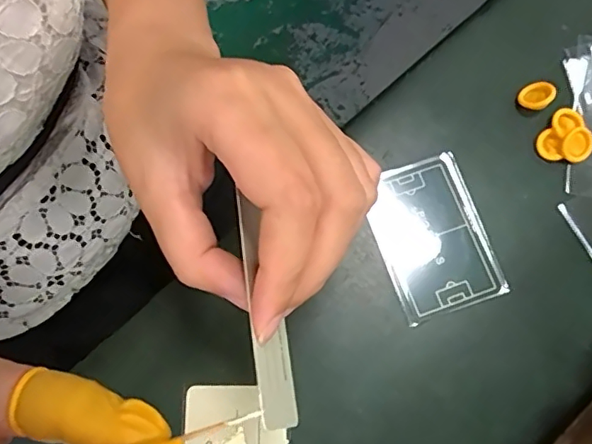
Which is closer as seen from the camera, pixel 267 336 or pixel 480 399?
pixel 267 336

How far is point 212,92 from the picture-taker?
0.531 ft

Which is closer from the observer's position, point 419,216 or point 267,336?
point 267,336

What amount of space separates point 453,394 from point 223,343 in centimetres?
12.7

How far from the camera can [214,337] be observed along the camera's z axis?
0.935 ft

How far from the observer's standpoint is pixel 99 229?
0.396 metres

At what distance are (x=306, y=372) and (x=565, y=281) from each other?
0.156 metres

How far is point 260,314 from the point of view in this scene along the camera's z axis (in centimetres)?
16.5

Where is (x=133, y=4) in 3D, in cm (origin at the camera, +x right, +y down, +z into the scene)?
(-7.4, -9.9, 23.9)

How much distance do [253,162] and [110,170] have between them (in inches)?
10.34

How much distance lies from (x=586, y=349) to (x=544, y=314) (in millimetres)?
29

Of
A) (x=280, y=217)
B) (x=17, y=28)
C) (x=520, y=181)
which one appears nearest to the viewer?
(x=280, y=217)

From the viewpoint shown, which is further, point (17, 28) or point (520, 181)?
point (520, 181)

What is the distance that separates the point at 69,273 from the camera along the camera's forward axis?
0.394 m

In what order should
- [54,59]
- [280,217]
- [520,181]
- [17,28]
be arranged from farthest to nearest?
[520,181] > [54,59] > [17,28] > [280,217]

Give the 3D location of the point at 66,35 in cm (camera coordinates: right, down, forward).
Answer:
(-11.2, -9.2, 25.8)

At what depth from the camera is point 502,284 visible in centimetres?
29.5

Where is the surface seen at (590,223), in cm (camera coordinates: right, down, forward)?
(17.2, 0.1, 30.6)

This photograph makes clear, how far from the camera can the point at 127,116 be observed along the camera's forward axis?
19.5cm

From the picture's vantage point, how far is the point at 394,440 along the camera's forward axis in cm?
28.1

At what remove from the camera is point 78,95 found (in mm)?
379

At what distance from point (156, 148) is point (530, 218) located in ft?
0.737

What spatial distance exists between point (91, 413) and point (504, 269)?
0.758 feet
